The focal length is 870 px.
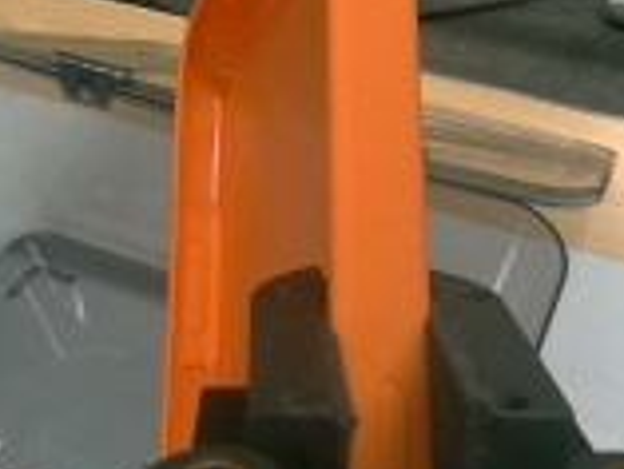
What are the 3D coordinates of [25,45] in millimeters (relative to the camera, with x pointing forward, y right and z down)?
(302, -99, -65)

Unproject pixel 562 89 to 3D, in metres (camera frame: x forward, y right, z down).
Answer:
(1.368, 0.387, -0.222)

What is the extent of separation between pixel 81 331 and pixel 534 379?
28.8 centimetres

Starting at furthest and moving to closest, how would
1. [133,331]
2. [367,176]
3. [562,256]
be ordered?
[133,331], [562,256], [367,176]

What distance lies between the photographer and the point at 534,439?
72mm

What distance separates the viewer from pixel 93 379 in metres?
0.328

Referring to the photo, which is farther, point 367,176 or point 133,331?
point 133,331

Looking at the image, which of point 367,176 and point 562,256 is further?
point 562,256

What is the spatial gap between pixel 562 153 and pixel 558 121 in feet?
0.166

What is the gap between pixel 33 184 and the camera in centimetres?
39.3

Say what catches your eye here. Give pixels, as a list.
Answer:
- orange phone case [304,164]

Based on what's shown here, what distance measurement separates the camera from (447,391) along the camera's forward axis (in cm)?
8.3

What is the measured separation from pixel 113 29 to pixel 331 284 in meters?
0.442

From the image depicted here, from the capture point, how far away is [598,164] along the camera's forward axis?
34.0 cm

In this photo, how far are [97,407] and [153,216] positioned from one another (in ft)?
0.307

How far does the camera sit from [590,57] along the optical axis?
140.8 centimetres

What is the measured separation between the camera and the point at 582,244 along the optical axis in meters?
0.383

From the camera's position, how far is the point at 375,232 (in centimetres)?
9.5
